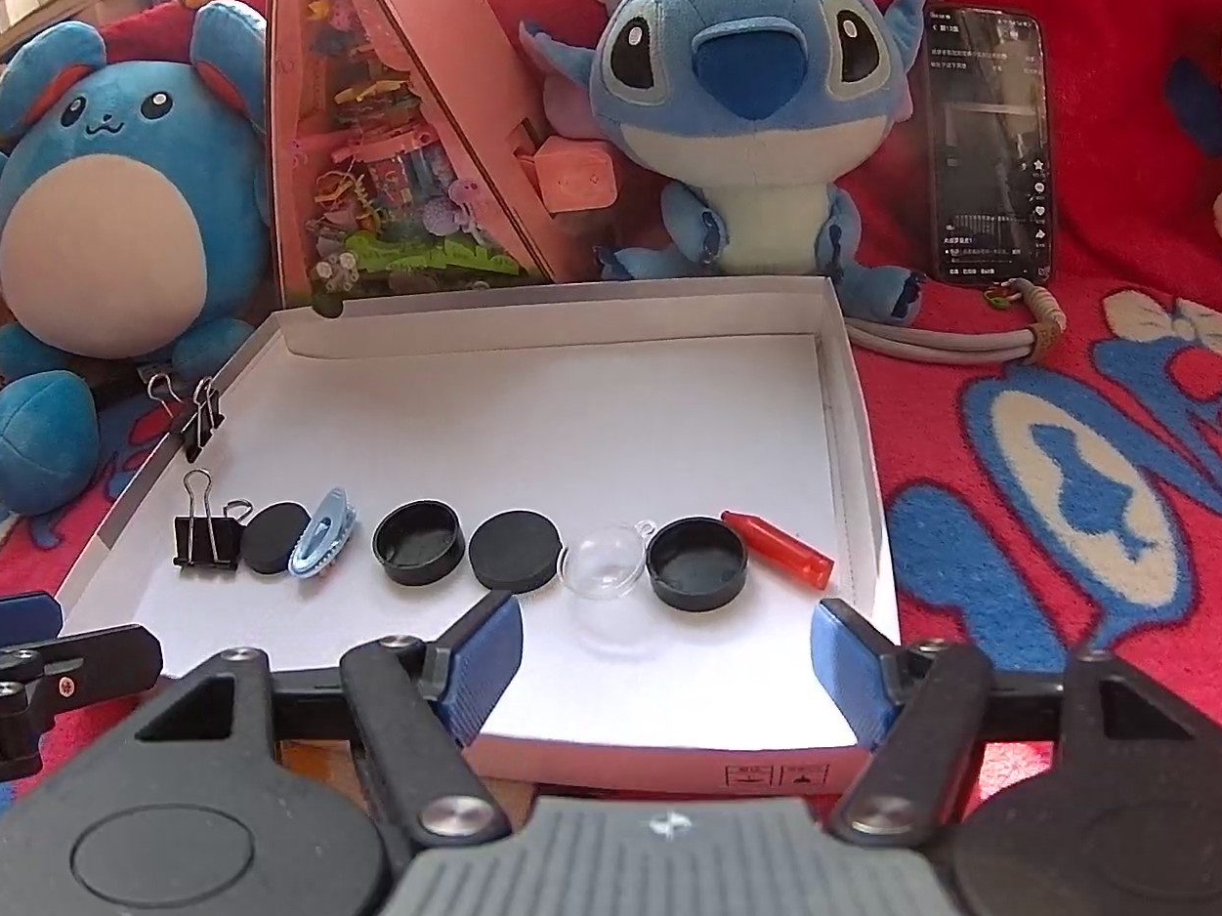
The real width of the black cap near [697, 562] is roughly 3.4 centimeters.
Between the black cap near [697, 562] and the white shallow box near [585, 414], the lens is nearest to the black cap.
The light blue hair clip near [321, 536] appears at a camera distance of 25.6 centimeters.
Between the black binder clip near [206, 536] and the phone near [990, 141], the greater distance from the camera belongs to the phone.
